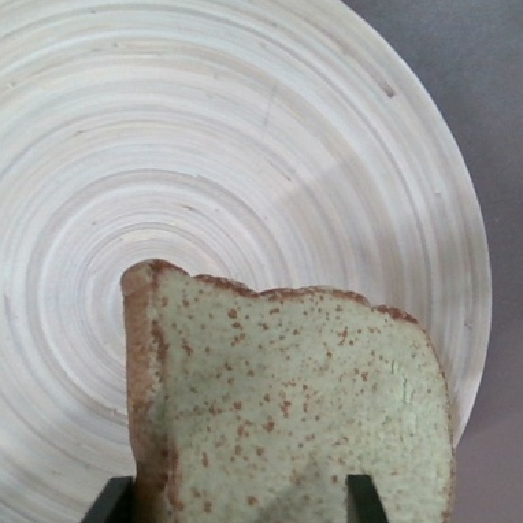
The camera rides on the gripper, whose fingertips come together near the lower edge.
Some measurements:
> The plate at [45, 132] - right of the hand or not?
no
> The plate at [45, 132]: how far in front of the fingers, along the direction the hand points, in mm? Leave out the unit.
74
